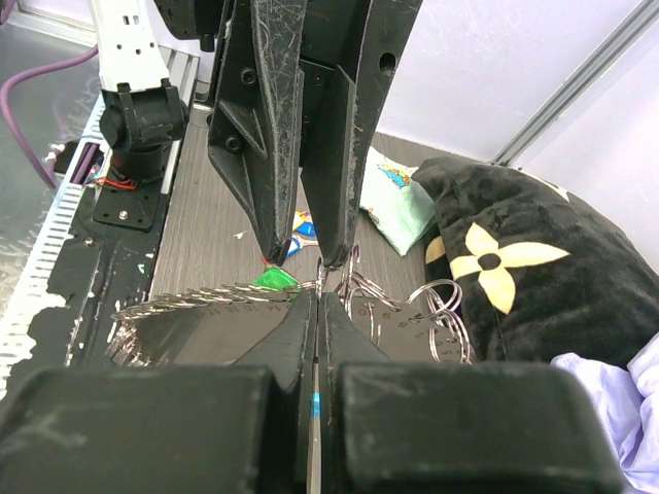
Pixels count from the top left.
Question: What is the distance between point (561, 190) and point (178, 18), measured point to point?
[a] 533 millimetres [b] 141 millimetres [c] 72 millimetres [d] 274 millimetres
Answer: [a] 533 millimetres

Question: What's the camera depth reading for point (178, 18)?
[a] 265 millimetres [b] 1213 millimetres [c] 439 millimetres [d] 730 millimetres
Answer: [a] 265 millimetres

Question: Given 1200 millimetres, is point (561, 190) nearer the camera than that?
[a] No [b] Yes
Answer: [b] Yes

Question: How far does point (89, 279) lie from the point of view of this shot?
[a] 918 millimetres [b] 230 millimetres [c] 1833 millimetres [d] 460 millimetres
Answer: [d] 460 millimetres

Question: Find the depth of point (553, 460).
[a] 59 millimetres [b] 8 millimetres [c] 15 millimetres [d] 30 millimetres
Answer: [d] 30 millimetres

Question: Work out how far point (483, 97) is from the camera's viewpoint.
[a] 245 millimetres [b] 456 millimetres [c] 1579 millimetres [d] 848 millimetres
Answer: [d] 848 millimetres

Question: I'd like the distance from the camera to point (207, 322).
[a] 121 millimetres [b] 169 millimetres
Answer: [b] 169 millimetres

